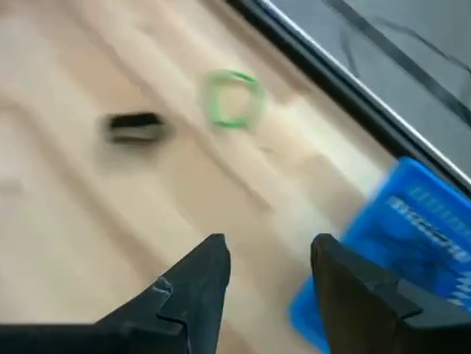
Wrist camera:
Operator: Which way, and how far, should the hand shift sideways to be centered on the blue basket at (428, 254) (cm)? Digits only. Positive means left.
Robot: -14.5
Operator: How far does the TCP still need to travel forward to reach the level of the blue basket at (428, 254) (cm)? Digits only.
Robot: 15.9
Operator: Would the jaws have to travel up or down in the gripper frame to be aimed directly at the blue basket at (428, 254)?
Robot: down
